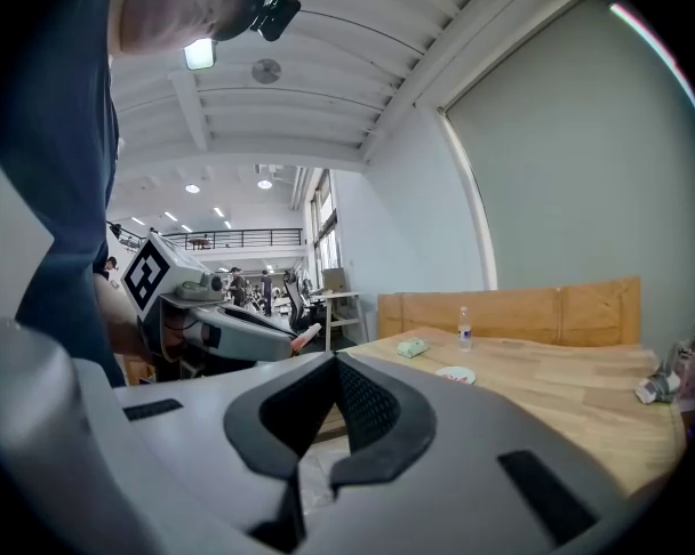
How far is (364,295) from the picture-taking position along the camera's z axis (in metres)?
2.508

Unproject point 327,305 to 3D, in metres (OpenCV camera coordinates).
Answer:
(-0.228, 0.321, 1.955)

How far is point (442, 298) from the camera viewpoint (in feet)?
4.011

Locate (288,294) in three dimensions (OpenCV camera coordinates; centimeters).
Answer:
(-78.8, 22.6, 224.0)

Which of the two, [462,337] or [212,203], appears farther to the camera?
[212,203]

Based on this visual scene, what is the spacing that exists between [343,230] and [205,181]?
17.476 feet

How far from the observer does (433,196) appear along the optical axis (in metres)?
1.262

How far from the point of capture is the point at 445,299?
120.4 cm

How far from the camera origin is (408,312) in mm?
1567

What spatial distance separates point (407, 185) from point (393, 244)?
63.0 centimetres

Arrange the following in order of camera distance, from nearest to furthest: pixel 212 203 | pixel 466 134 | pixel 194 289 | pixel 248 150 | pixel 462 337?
pixel 194 289, pixel 462 337, pixel 466 134, pixel 248 150, pixel 212 203

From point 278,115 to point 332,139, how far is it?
0.761 m

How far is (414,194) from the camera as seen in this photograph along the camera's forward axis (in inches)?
57.38

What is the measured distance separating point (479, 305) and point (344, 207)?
2.718 metres

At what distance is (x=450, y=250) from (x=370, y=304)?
1.358 meters

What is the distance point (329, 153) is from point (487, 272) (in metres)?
2.146

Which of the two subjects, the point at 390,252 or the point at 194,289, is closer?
the point at 194,289

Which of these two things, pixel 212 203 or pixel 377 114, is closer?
pixel 377 114

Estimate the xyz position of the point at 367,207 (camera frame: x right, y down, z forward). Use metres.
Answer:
(0.281, -0.972, 2.279)

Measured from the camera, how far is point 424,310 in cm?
138.9

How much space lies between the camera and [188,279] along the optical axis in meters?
0.140

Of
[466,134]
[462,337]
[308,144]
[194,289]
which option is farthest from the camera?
[308,144]

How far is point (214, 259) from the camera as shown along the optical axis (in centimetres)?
478.5
